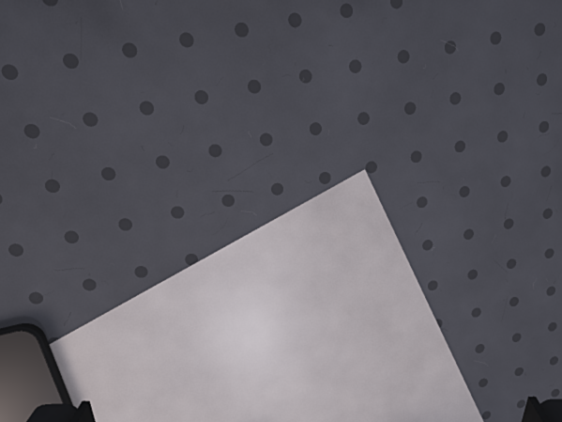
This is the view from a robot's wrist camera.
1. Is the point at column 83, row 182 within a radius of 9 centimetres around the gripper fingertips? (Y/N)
N
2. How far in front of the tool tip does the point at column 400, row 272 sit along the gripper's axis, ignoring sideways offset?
About 0.184 metres, forward only.
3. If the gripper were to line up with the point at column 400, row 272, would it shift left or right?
Right, no doubt.
